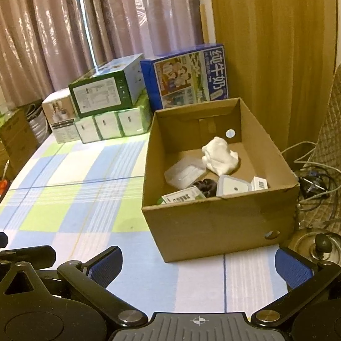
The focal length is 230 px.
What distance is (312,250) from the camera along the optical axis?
0.447 meters

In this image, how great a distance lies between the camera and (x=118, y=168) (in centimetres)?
63.6

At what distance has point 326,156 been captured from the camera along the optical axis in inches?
31.33

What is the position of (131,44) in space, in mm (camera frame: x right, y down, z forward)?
(-301, -916, 1517)

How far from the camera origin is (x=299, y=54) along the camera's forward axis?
2.445 feet

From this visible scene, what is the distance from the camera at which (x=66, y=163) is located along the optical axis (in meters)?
0.730

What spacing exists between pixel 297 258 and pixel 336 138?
2.808 feet

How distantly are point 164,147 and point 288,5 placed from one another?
0.710 meters

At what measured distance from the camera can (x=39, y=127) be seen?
5.412ft

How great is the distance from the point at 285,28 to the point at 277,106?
33.9 centimetres

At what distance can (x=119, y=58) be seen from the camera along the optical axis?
82.6 centimetres

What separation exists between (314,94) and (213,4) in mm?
557

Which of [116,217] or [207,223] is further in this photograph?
[116,217]

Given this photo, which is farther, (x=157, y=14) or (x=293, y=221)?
(x=157, y=14)

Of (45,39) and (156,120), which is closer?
(156,120)

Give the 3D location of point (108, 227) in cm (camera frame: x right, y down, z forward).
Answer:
(-13.2, 11.6, 47.1)

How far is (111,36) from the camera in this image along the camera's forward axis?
1481mm
